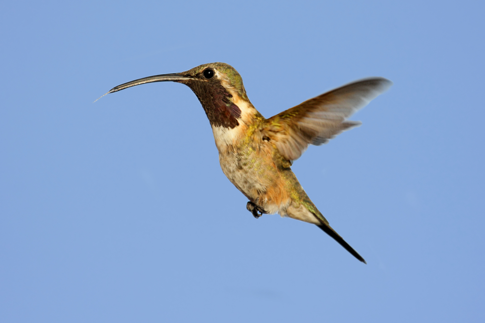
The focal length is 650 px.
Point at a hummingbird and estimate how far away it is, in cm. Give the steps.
Position in the image: (272, 136)
Opposite edges: (122, 84), (365, 262)
Span in pixels = √((365 - 122)² + (262 - 84)²) = 301 px
Real span ≈ 8.0 cm
Distance = focal length · real span / span in pixels = 650 · 8.0 / 301 = 17.3 cm
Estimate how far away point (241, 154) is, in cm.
17.3
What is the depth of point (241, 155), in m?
0.173
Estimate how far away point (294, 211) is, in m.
0.188
